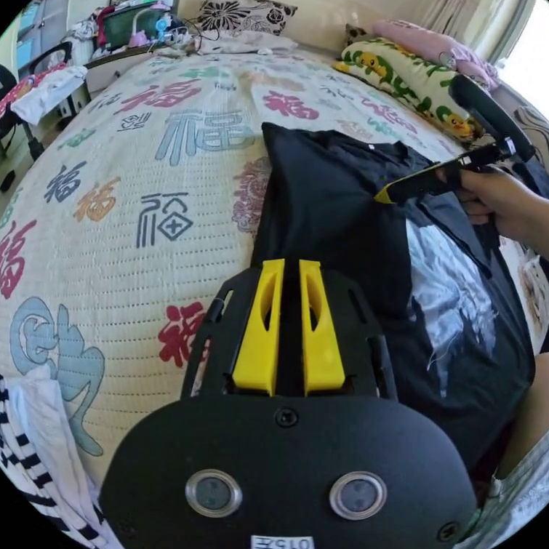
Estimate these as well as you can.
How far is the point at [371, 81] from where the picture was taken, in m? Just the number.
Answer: 0.77
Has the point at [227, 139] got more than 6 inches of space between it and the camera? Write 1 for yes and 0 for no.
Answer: 1
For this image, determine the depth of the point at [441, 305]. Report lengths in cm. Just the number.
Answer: 22
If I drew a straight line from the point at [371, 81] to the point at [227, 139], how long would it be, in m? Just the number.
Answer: 1.23
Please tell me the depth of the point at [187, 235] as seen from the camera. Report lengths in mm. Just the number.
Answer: 208
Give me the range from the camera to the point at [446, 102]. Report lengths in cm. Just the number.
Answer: 57
